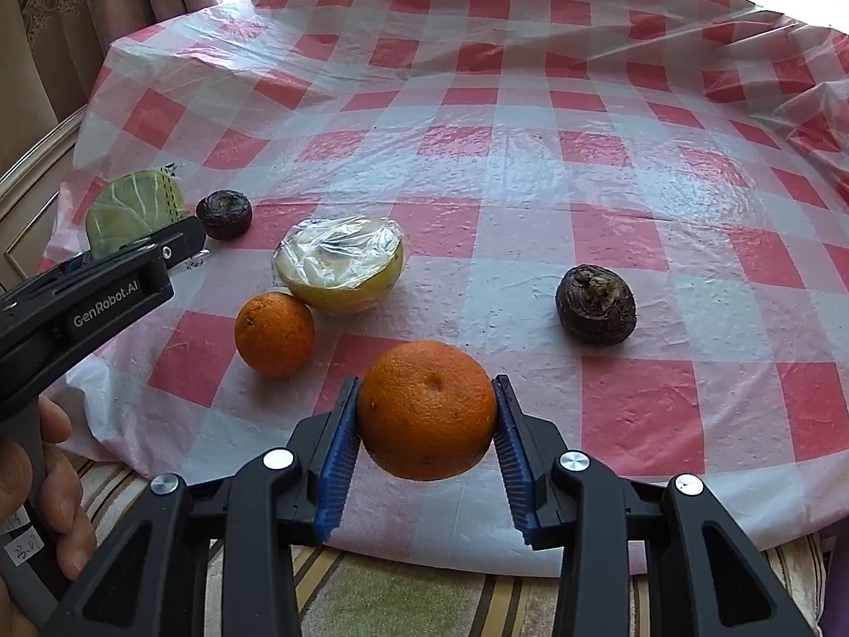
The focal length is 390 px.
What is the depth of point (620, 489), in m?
0.065
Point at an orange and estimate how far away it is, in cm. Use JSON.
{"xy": [427, 409], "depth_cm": 9.4}
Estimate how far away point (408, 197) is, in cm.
25.3
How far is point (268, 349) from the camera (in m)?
0.153
